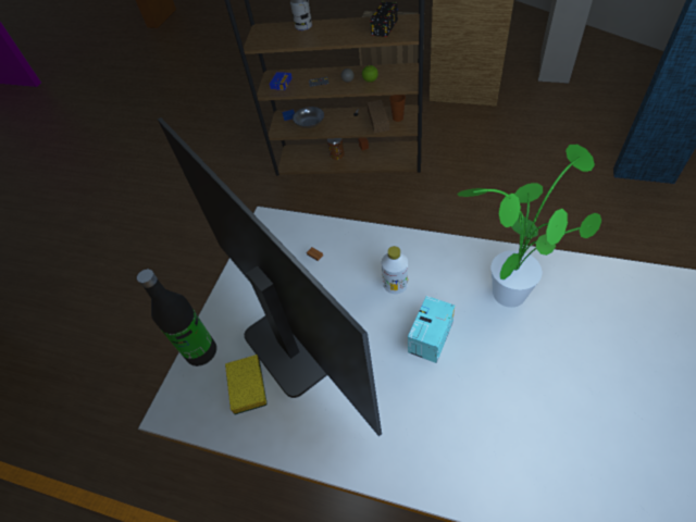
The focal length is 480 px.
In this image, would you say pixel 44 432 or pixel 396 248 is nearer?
pixel 396 248

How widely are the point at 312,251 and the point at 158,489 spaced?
98.7cm

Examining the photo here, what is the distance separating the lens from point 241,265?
1082mm

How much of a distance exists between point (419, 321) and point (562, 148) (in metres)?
1.746

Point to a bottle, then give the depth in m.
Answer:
[395, 271], 1.098 m

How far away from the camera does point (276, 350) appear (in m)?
1.097

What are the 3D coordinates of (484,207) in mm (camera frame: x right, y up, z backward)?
(616, 243, -2183)

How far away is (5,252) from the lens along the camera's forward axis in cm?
232.0

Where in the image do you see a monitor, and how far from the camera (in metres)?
(284, 299), 0.881 metres

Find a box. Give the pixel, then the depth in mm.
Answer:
(431, 328), 1016 mm

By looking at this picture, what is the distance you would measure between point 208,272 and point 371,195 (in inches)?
32.71

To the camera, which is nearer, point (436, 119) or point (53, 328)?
point (53, 328)

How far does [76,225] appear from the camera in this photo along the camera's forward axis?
2.385 metres

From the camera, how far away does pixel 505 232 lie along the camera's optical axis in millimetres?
2084

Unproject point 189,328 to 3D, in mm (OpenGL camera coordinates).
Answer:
(-327, -141, -1000)

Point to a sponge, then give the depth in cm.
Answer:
(245, 384), 103.5 cm

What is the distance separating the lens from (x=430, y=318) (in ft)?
3.387

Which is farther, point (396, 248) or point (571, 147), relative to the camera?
point (396, 248)

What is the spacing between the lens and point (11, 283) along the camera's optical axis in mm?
2197

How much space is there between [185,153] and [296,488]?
1141 mm

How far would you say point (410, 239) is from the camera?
126.8 cm
